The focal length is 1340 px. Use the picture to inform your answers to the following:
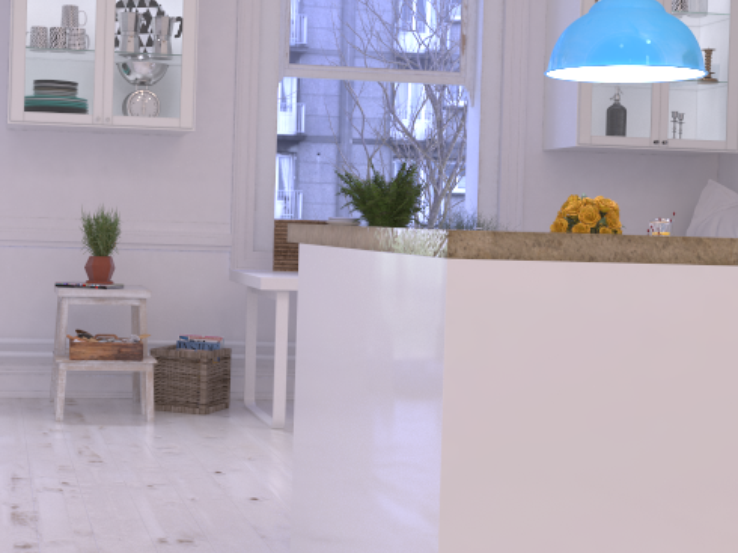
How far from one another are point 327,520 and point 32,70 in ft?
11.3

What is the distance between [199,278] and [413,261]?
13.5 ft

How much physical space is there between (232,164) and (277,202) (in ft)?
11.4

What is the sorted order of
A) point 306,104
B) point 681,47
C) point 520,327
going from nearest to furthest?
1. point 520,327
2. point 681,47
3. point 306,104

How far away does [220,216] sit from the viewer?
20.7ft

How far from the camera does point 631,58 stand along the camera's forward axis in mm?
4658

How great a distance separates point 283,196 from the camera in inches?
385

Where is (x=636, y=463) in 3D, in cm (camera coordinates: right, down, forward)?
(42, 30, 221)

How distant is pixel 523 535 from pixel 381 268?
1.82 feet

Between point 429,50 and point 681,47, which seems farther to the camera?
point 429,50

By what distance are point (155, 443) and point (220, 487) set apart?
0.81 meters

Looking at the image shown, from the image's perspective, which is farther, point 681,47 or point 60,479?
point 681,47

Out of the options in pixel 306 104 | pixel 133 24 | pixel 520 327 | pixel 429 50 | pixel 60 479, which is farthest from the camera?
pixel 306 104

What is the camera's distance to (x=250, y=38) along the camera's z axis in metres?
6.30

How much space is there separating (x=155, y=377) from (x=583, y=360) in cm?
388

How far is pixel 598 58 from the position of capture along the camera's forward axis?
469 centimetres

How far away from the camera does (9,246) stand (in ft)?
19.8

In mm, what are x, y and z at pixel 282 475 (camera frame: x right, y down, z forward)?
(-291, 662, 4477)

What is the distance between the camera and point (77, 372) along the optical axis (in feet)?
20.1

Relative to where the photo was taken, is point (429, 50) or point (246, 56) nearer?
point (246, 56)

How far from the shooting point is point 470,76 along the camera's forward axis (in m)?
6.76

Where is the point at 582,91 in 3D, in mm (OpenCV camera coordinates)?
(985, -865, 6346)

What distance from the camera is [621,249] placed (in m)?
2.19
